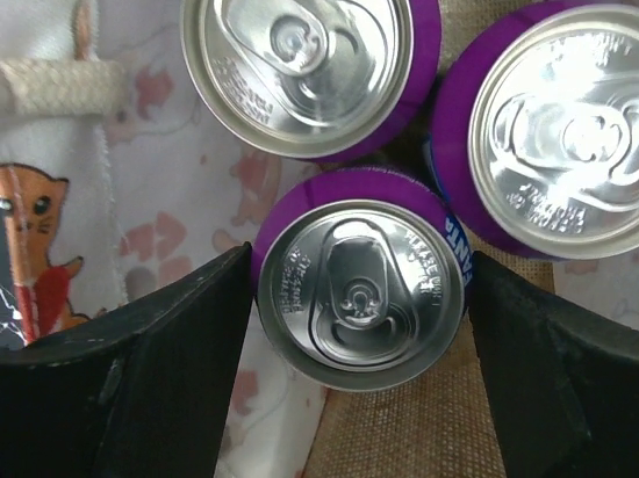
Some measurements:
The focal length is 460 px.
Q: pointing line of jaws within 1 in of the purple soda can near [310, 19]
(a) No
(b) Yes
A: (a)
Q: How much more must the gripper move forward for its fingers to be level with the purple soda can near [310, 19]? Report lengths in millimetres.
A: 14 mm
